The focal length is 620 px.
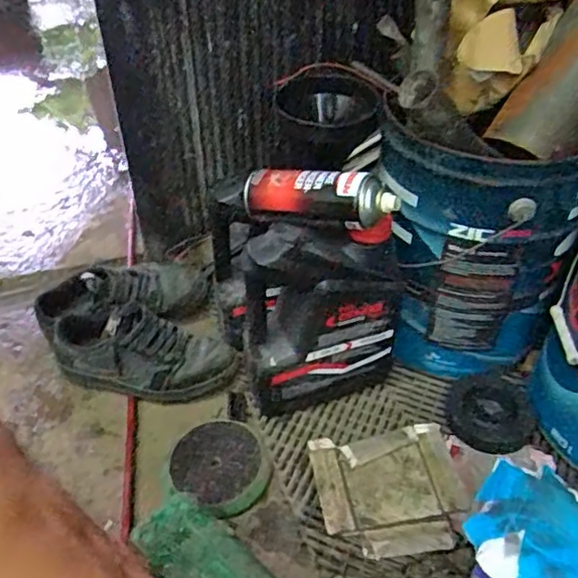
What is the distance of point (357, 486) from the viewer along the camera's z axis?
79.9 centimetres

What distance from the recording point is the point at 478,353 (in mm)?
889

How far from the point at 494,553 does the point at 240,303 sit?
521 mm

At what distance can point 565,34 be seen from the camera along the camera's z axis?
2.409 ft

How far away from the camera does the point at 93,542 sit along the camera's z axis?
249 mm

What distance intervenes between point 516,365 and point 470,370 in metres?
0.069

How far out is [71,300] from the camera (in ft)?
3.173

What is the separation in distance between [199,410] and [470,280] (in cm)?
42.7

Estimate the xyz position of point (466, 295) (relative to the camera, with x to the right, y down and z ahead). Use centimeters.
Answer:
(23.4, 0.9, 81.9)

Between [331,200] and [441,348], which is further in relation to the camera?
[441,348]

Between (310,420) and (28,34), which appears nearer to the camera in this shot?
(310,420)

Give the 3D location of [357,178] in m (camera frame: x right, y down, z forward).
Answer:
(0.078, -0.125, 0.707)

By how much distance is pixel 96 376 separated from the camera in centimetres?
92.3

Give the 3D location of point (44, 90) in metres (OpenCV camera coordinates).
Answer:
(-0.710, -0.578, 1.820)

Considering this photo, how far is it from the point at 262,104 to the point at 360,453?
0.549 meters

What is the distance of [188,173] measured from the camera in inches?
41.37

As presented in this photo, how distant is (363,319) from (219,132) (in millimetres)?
417

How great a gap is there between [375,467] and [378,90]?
1.626 feet

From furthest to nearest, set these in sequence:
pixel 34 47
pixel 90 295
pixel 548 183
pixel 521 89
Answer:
pixel 34 47 > pixel 90 295 > pixel 521 89 > pixel 548 183

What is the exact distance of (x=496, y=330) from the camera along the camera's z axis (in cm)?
86.2

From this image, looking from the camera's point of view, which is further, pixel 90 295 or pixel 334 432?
pixel 90 295

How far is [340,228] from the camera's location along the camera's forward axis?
0.736 m

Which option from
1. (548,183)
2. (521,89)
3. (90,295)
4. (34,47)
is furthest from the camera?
(34,47)
